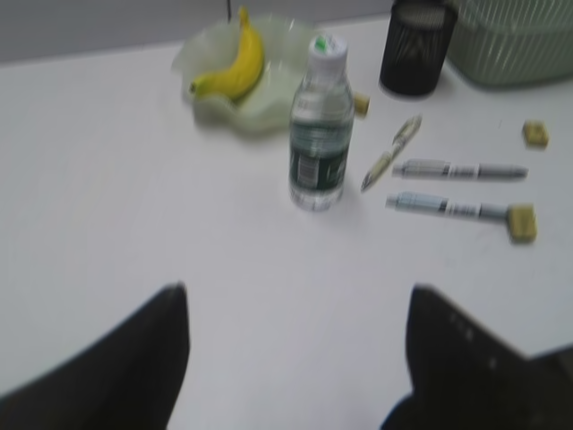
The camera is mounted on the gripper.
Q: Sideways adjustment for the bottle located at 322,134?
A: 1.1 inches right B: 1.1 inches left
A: A
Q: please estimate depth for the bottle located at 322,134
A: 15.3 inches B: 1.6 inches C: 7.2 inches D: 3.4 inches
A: A
